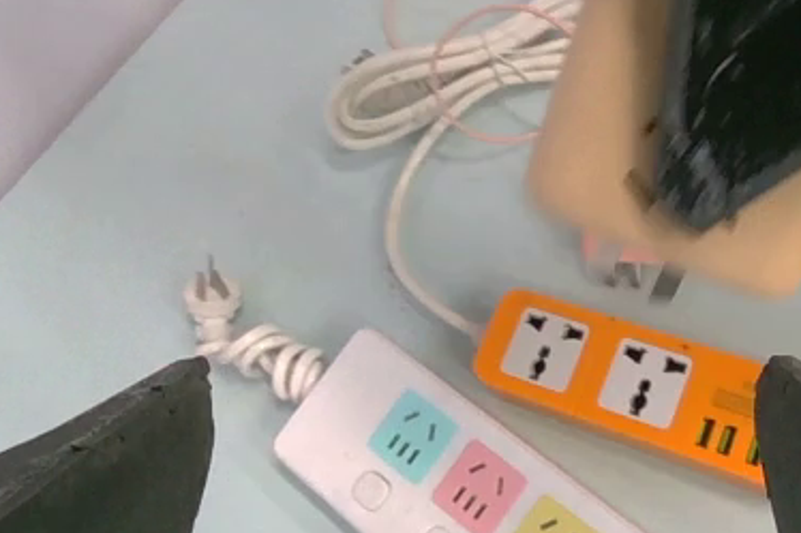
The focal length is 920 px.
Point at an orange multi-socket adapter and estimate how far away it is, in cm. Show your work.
Pixel: (577, 362)
Opposite edges: (613, 436), (652, 330)
Size in the image = sqrt((652 - 613)**2 + (436 - 330)**2) = 113 px
True size ~ 5.1 cm
Distance from the camera = focal length * true size / size in the image = 920 * 5.1 / 113 = 41.5 cm
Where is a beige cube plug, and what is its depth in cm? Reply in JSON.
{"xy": [754, 255], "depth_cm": 17.1}
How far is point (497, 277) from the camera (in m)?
0.483
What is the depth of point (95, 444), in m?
0.106
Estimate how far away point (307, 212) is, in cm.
53.6
